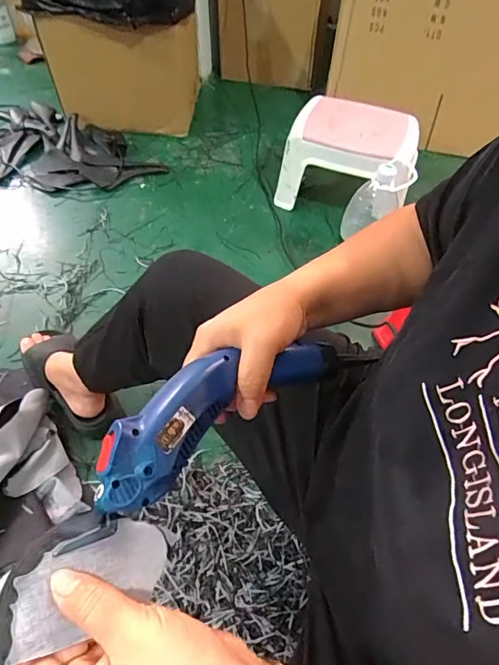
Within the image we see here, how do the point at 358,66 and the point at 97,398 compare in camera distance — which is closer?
the point at 97,398

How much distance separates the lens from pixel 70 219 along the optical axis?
1160mm

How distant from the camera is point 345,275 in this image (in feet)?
1.271

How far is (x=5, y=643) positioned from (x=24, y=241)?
1.044m

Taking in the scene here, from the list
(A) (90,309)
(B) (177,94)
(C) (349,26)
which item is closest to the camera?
(A) (90,309)

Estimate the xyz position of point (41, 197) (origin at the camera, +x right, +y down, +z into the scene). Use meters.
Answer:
(-0.539, -0.351, 1.186)

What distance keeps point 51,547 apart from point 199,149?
126.0 cm

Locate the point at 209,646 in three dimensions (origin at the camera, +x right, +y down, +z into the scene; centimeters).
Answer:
(-2.0, 15.7, 22.8)

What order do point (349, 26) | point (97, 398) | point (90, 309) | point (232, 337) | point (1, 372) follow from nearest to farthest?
1. point (232, 337)
2. point (97, 398)
3. point (1, 372)
4. point (90, 309)
5. point (349, 26)

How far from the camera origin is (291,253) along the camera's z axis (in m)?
1.123

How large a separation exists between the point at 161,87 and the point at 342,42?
54.0 centimetres

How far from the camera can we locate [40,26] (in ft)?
3.524

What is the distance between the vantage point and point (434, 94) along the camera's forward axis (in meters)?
1.246

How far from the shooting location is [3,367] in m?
0.898

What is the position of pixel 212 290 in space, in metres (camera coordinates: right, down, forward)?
(-0.044, -0.050, 0.552)

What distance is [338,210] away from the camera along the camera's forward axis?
1.173 meters

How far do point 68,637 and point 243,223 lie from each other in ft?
3.393

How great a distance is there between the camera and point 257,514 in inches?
29.86

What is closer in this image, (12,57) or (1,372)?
(1,372)

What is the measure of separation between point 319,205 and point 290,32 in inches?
25.73

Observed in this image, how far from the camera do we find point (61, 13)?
1.081 meters

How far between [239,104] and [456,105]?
0.640 meters

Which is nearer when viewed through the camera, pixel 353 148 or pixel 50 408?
pixel 50 408
